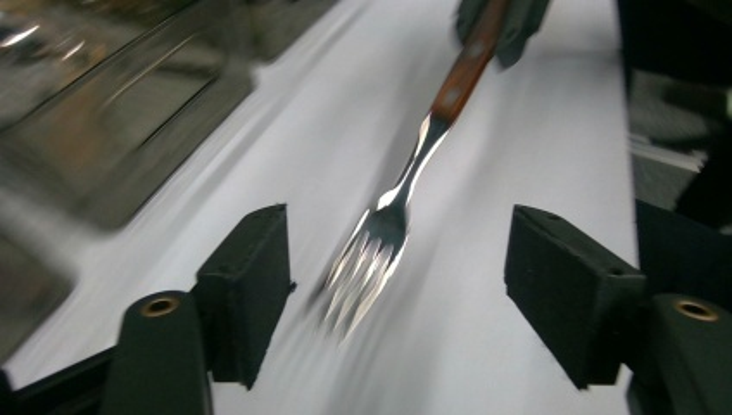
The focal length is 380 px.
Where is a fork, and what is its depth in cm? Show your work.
Position in the image: (365, 265)
Edges: (328, 327), (498, 40)
Span in the image = √((498 - 328)² + (327 - 40)²) = 334 px
Physical span ≈ 15.7 cm
Depth = focal length · physical span / span in the image = 380 · 15.7 / 334 = 17.9 cm
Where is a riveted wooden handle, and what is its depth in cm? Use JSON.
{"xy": [480, 44], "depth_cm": 18.1}
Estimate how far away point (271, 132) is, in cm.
24.9
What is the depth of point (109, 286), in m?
0.181
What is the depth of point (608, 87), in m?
0.294
